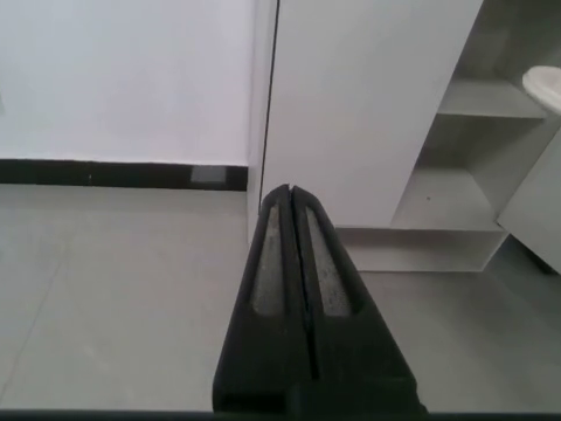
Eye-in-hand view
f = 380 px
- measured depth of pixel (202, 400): 24.8 inches
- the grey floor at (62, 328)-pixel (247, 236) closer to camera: The grey floor at (62, 328)
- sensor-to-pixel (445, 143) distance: 39.1 inches
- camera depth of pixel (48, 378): 24.3 inches
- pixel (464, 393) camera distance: 28.5 inches
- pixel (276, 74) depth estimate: 22.0 inches
